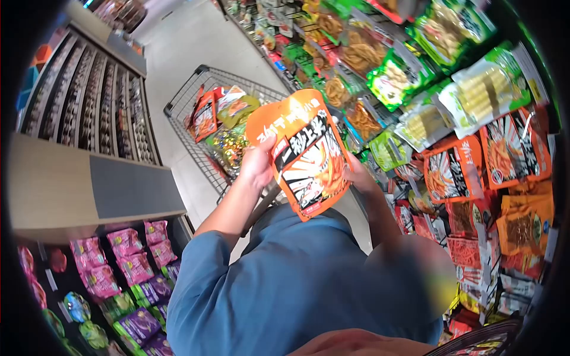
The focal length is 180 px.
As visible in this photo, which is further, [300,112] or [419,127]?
[419,127]

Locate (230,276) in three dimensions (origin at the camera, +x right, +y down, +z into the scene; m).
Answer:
(-0.083, 0.144, 0.230)

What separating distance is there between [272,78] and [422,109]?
1578 mm

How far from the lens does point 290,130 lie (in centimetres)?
37.6

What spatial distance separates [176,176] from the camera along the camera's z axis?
1.811 metres

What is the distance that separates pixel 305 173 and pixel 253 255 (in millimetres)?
192

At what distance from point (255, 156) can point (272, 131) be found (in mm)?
71

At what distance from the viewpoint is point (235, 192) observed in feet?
1.141

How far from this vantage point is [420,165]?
2.313 feet

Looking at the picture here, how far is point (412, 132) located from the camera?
1.855 ft

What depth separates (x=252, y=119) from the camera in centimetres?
35.5

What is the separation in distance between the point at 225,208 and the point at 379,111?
0.721 m

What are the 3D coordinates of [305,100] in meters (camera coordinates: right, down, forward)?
(0.039, -0.169, 0.376)

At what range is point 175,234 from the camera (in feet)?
5.100

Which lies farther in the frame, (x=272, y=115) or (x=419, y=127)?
(x=419, y=127)

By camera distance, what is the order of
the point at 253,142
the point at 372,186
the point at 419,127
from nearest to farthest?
the point at 253,142
the point at 372,186
the point at 419,127

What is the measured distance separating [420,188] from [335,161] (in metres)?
0.773

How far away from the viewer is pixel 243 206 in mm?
352

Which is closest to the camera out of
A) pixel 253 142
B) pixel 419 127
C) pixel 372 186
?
pixel 253 142

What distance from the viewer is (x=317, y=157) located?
38.2 centimetres

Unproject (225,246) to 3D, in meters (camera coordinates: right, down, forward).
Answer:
(-0.122, 0.136, 0.325)

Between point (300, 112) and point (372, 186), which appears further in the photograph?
point (372, 186)

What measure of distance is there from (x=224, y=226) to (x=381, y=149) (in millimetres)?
819
